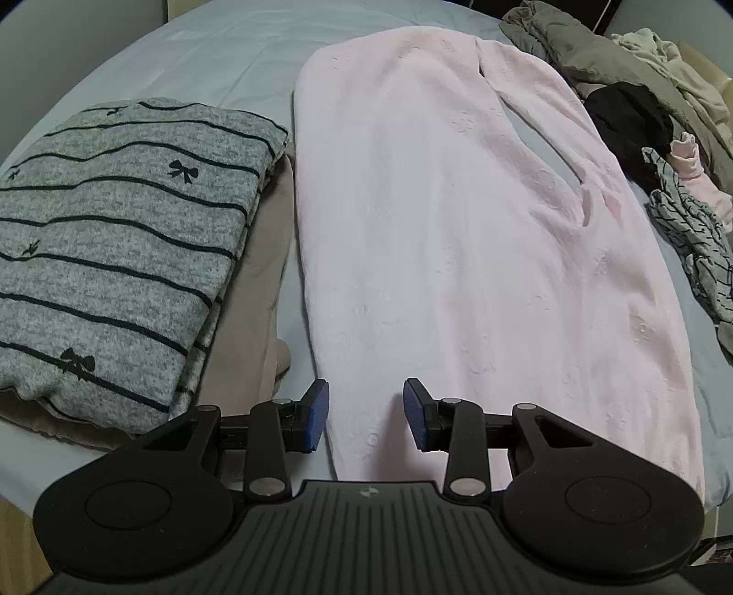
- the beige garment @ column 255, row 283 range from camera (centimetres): 19
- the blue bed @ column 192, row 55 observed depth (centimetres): 32
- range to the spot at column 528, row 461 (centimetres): 7
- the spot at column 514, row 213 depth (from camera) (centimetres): 28
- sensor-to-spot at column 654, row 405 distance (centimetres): 20
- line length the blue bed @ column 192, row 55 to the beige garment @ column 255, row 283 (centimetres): 39
